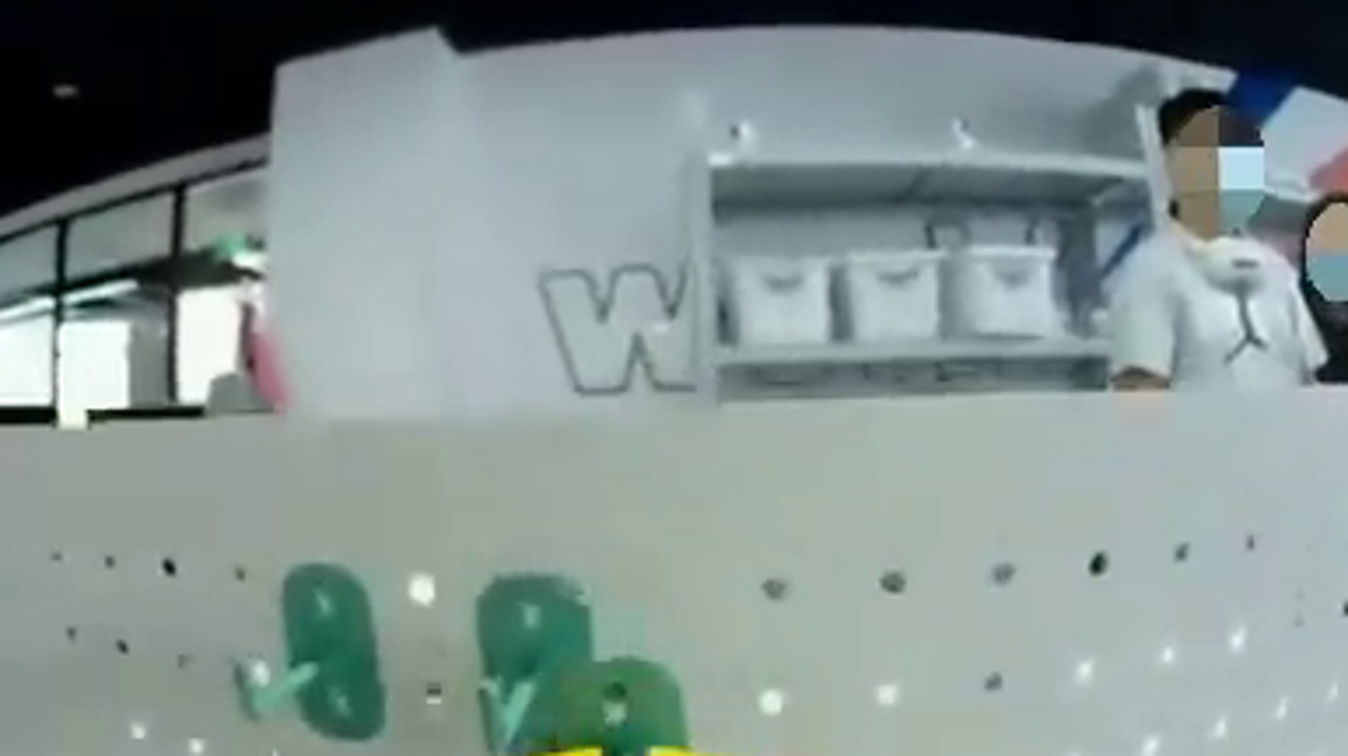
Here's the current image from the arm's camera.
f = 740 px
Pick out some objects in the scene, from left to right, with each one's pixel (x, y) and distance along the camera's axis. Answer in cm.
white storage bin: [772, 302], 198.8 cm
white storage bin: [898, 295], 196.3 cm
white shelf: [982, 173], 202.7 cm
white storage bin: [996, 292], 187.1 cm

